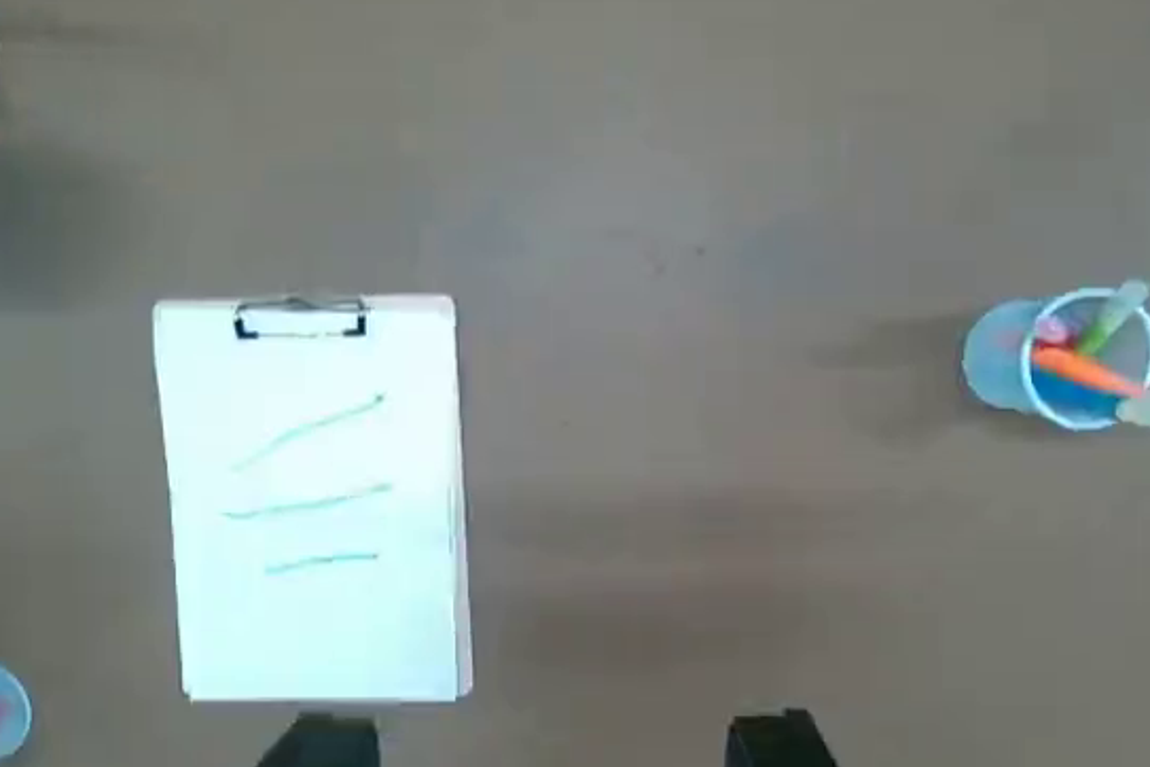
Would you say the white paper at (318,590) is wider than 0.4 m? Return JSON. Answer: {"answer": false}
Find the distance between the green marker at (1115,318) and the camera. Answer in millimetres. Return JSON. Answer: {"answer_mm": 517}
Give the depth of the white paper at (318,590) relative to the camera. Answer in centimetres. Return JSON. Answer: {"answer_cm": 63.0}
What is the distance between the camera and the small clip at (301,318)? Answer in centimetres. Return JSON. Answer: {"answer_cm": 59.6}
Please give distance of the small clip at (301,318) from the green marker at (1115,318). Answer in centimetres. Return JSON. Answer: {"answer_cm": 55.2}
